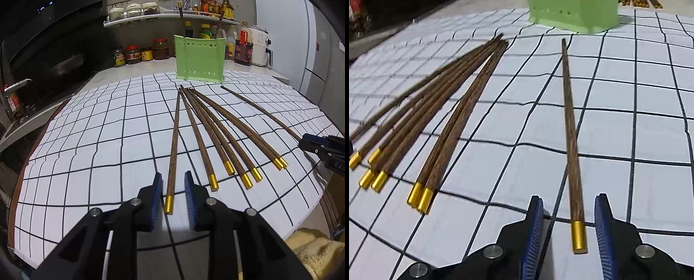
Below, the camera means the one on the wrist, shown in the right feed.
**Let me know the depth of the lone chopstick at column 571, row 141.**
Approximately 164 mm.

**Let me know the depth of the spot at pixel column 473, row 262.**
Approximately 73 mm.

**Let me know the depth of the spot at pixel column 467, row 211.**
Approximately 141 mm.

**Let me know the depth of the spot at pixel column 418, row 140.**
Approximately 201 mm.

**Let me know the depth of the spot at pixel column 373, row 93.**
Approximately 292 mm.

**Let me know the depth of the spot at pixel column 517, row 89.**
Approximately 225 mm.

